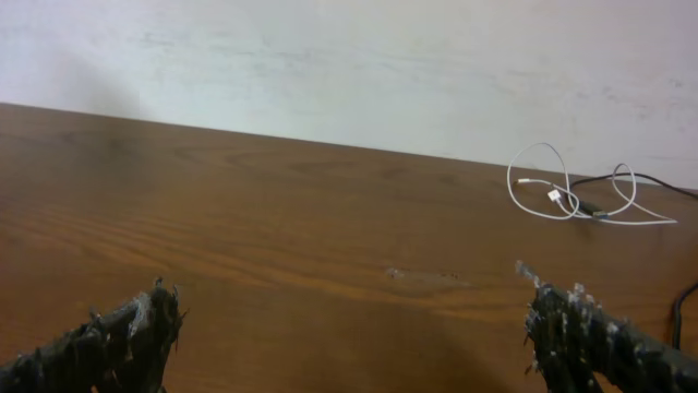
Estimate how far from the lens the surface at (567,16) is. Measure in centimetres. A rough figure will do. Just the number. 49
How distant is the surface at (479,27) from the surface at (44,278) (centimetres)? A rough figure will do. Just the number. 60
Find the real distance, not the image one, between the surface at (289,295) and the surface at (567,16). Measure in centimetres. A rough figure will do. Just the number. 52
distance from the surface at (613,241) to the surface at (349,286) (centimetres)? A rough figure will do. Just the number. 34
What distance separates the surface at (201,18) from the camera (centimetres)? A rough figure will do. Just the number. 56
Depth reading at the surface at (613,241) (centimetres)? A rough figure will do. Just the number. 43
